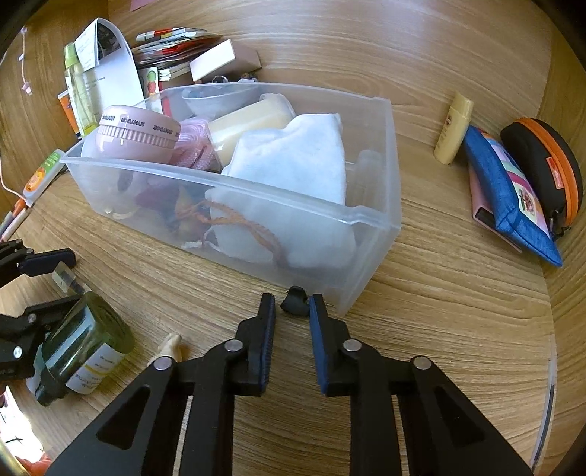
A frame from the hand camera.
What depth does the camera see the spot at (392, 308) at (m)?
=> About 0.130m.
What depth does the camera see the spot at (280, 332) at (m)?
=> About 0.120m.
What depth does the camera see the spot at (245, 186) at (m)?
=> About 0.079m.
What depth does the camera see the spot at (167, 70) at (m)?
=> About 0.205m.
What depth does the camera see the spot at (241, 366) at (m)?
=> About 0.068m.
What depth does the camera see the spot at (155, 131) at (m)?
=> About 0.105m.
